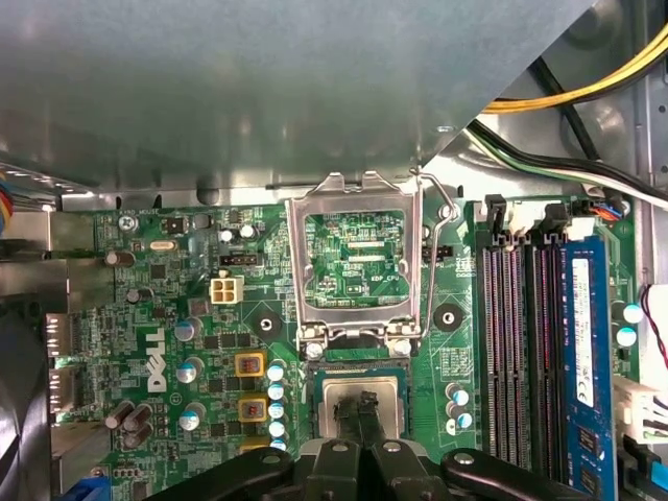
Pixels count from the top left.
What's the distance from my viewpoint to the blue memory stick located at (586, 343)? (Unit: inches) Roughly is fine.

6 in

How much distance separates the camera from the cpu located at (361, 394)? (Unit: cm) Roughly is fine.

17 cm

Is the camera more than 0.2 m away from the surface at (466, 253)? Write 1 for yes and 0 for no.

0

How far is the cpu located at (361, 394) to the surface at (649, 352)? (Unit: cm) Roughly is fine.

13 cm

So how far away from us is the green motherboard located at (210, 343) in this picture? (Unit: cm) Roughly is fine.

17 cm

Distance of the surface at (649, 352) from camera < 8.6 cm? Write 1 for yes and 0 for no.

0

